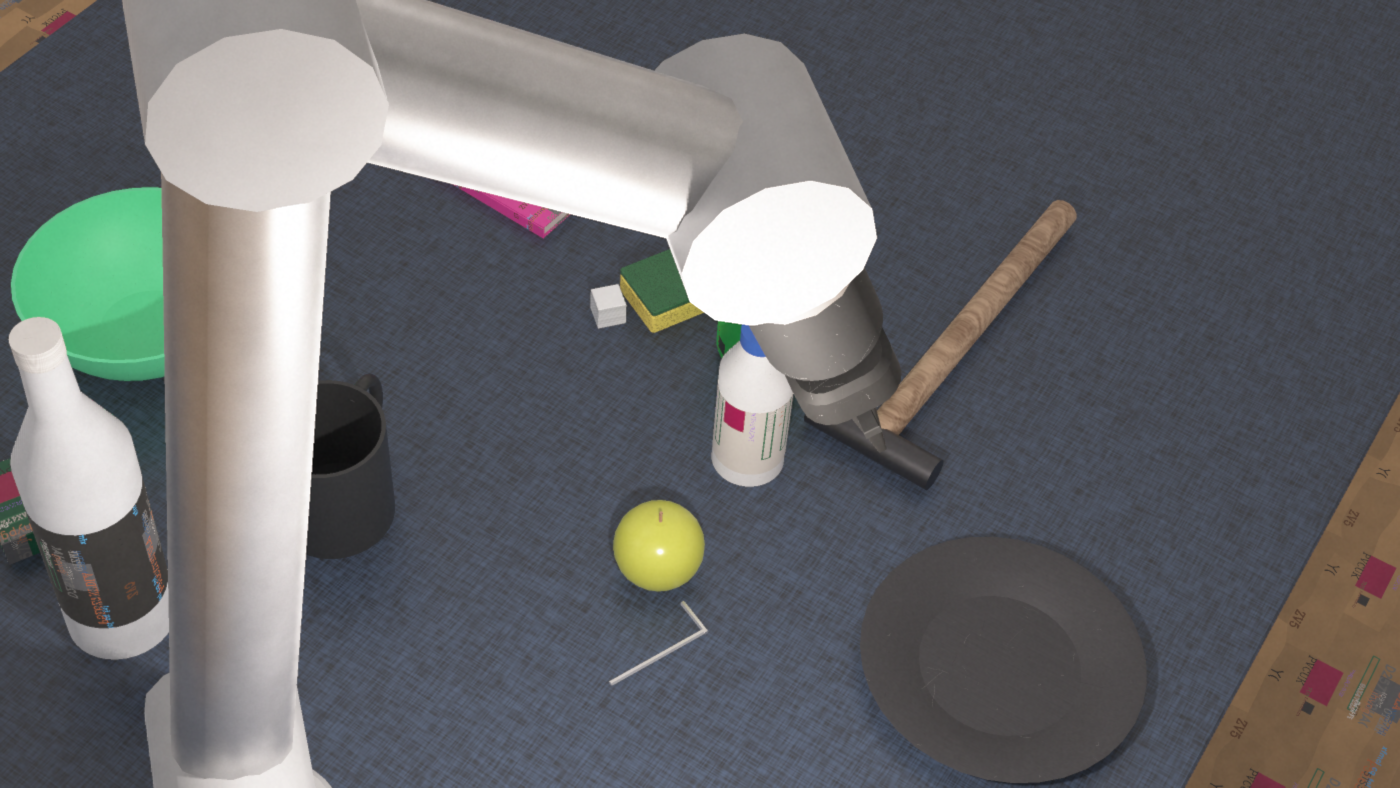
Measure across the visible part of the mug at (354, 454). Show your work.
Physical span: about 13.0 cm
Opposite edges: (348, 556), (360, 377)
Span in pixels = sqrt((360 - 348)^2 + (556 - 377)^2) = 179 px
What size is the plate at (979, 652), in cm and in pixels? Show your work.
Physical span: about 20.3 cm
Opposite edges: (863, 619), (1143, 699)
Span in pixels = sqrt((1143 - 863)^2 + (699 - 619)^2) = 291 px
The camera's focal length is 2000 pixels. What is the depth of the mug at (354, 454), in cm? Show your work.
Distance from the camera = focal length * physical span / span in pixels = 2000 * 13.0 / 179 = 145.3 cm
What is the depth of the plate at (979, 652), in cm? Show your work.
Distance from the camera = focal length * physical span / span in pixels = 2000 * 20.3 / 291 = 139.5 cm
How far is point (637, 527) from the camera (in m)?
1.419
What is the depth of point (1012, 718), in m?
1.398
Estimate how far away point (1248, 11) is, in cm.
190.8
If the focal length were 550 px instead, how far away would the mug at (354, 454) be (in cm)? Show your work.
Distance from the camera = focal length * physical span / span in pixels = 550 * 13.0 / 179 = 39.9 cm
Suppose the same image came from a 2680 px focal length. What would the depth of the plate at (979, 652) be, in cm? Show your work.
Distance from the camera = focal length * physical span / span in pixels = 2680 * 20.3 / 291 = 187.0 cm
